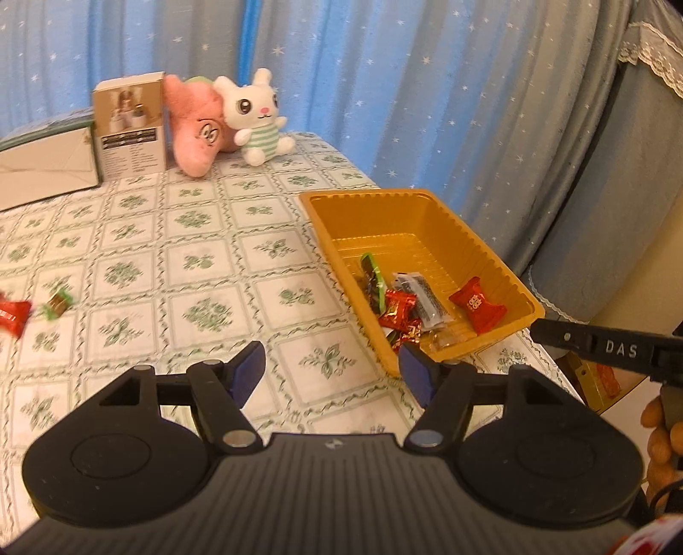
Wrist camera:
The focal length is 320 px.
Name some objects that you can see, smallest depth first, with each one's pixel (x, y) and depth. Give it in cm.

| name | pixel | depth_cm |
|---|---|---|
| red candy | [399, 304] | 32.6 |
| red candy | [413, 326] | 32.9 |
| clear plastic packet | [439, 338] | 33.5 |
| clear plastic packet | [428, 308] | 34.7 |
| red candy | [483, 315] | 34.7 |
| brown cardboard box | [130, 141] | 46.7 |
| yellow plastic basket | [404, 230] | 49.0 |
| pink starfish plush toy | [199, 130] | 52.1 |
| white bunny plush toy | [252, 110] | 52.1 |
| blue star curtain | [493, 108] | 87.5 |

